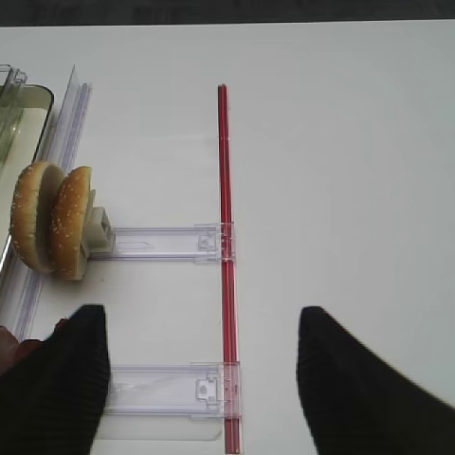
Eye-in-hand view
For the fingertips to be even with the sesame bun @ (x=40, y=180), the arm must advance 9in.
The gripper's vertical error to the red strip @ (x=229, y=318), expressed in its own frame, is 6in down.
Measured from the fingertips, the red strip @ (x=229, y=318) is 10in away.
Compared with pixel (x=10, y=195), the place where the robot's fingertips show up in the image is lower.
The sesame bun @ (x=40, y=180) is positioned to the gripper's left.
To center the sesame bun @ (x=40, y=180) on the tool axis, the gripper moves 5in to the left and 1in down.
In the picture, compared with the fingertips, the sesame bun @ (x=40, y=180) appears higher.
